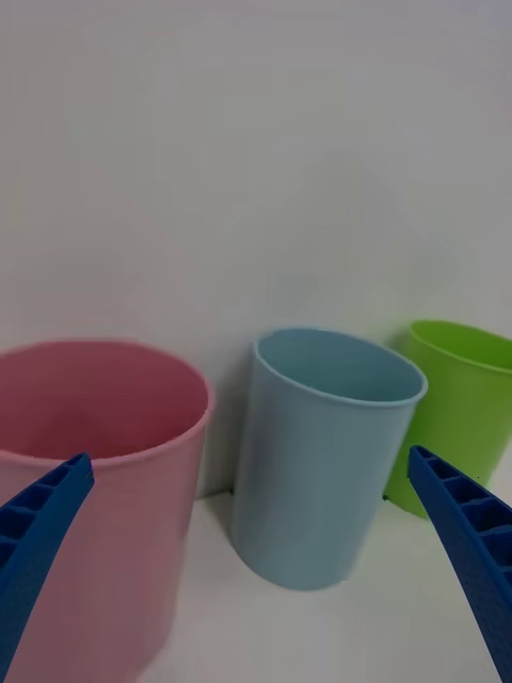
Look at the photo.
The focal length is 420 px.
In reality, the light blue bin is 14.2 cm wide.
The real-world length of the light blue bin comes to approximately 26.5 cm.
